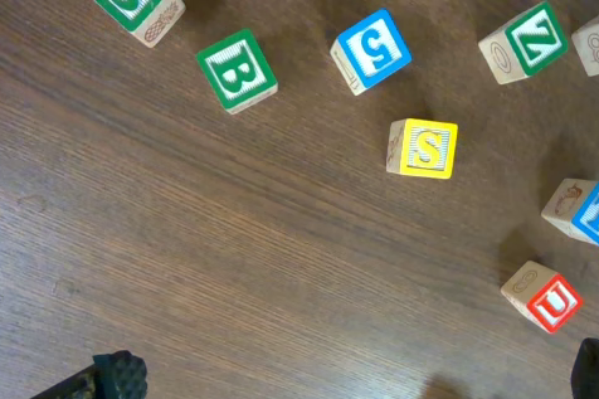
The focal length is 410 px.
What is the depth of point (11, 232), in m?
0.229
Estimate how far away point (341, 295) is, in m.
0.265
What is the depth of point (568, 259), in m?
0.286
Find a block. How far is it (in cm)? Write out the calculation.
Location: (369, 52)
Edge pixels: (354, 25), (386, 77)
Span in the image = sqrt((386 - 354)^2 + (77 - 25)^2) = 61 px
Physical span ≈ 3.1 cm
Depth = focal length * physical span / span in the image = 410 * 3.1 / 61 = 20.8 cm
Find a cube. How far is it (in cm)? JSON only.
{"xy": [526, 44], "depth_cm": 22.2}
